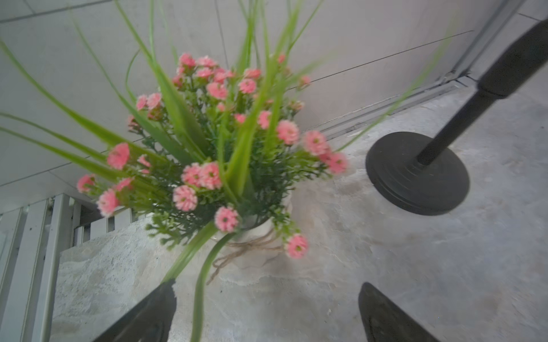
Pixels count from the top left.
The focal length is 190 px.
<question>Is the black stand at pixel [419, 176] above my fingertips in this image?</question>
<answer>Yes.</answer>
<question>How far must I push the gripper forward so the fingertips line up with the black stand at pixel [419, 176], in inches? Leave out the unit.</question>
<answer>5.6</answer>
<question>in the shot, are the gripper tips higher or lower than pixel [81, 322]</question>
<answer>Higher.</answer>
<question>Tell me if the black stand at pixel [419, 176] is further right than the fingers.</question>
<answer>Yes.</answer>
